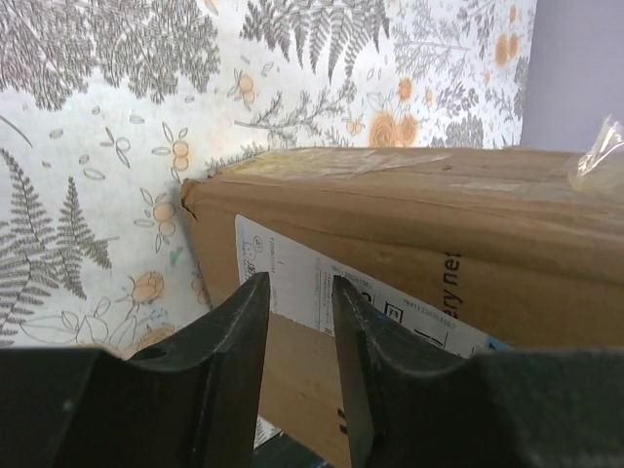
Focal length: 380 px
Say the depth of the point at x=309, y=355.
about 17.6 centimetres
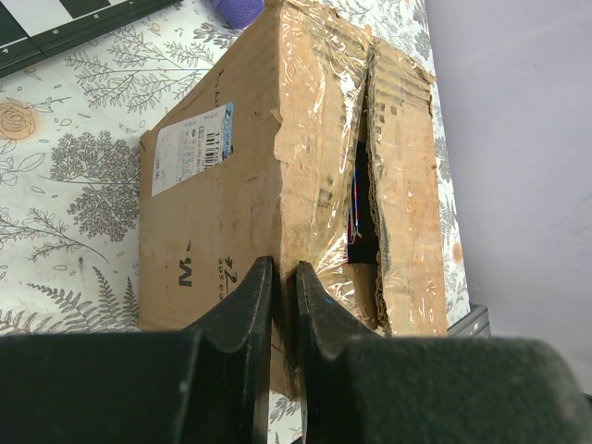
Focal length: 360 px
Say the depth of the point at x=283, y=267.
about 13.2 centimetres
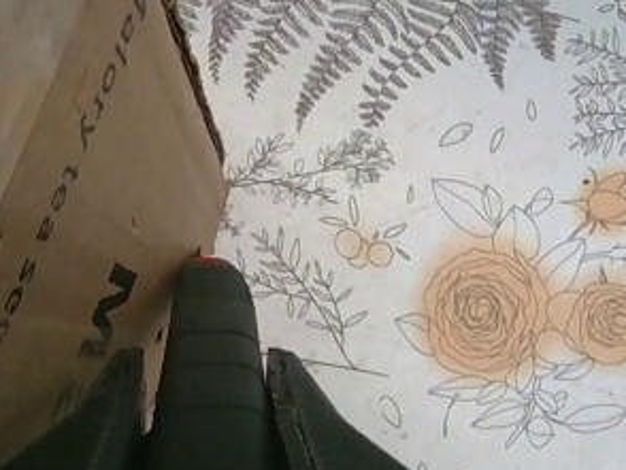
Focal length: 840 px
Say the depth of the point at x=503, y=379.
about 27.1 centimetres
